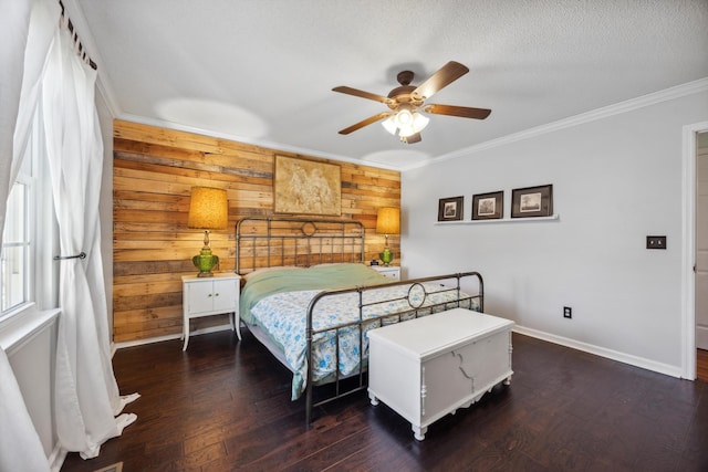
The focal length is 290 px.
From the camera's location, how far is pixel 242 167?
144 inches

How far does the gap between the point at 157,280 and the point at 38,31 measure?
256cm

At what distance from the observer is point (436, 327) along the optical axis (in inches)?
81.1

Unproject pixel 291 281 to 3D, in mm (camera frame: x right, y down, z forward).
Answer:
(-670, 486, 3109)

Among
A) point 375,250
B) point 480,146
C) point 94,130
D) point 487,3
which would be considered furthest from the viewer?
point 375,250

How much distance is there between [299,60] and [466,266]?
10.8 feet

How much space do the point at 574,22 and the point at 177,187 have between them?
12.1 ft

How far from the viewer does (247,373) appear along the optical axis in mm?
2498

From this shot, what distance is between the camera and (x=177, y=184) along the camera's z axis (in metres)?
3.27

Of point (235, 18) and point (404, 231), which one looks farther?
point (404, 231)

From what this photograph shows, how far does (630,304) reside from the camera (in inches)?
105

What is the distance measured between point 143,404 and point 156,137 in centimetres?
261

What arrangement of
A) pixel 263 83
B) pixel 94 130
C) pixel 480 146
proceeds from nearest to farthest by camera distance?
pixel 94 130, pixel 263 83, pixel 480 146

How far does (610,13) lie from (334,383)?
2936 mm

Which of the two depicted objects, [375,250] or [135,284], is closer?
[135,284]

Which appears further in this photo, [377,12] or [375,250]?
[375,250]

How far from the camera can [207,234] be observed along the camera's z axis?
333cm

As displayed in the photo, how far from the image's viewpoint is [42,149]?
153cm

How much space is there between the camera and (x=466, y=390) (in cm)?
191

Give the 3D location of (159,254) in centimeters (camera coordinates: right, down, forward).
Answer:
(-213, 21, 318)

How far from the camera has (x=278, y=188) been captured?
3.87 meters

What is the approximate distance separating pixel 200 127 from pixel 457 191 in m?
3.41

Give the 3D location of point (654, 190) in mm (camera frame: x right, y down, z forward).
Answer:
(2622, -396, 2533)
